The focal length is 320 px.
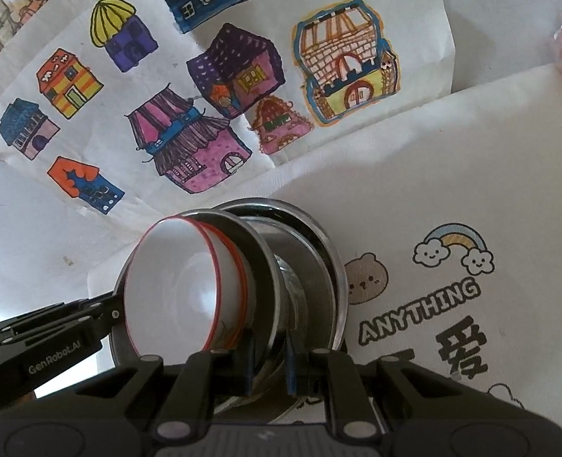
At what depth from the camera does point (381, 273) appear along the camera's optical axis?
215 mm

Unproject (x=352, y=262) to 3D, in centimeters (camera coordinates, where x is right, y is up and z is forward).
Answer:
(5.3, -2.4, 22.7)

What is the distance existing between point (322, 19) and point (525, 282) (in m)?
0.231

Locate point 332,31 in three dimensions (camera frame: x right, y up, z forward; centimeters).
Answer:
(3.9, 14.8, 20.2)

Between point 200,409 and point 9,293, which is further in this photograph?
point 9,293

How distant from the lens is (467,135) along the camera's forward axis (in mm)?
235

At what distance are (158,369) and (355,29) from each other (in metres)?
0.247

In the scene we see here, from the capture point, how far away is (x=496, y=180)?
0.207 meters

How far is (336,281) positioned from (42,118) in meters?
0.248

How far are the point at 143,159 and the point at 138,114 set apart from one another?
0.154 feet

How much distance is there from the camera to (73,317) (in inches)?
5.99

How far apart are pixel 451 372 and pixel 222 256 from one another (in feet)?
0.517

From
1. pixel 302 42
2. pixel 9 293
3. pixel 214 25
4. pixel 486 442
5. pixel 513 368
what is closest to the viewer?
pixel 486 442

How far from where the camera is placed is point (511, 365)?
0.149m

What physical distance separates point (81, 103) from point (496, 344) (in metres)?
0.334

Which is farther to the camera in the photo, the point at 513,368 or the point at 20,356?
the point at 513,368

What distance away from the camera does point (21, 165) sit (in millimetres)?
205

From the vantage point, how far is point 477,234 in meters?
0.198

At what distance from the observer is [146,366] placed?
7.7 centimetres

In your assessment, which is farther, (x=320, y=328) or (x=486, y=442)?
(x=320, y=328)

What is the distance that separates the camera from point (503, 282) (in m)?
0.175

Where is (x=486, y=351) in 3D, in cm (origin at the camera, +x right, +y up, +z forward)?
(13.4, -7.4, 16.1)

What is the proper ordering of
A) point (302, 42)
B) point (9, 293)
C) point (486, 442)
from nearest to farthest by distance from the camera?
point (486, 442) < point (302, 42) < point (9, 293)
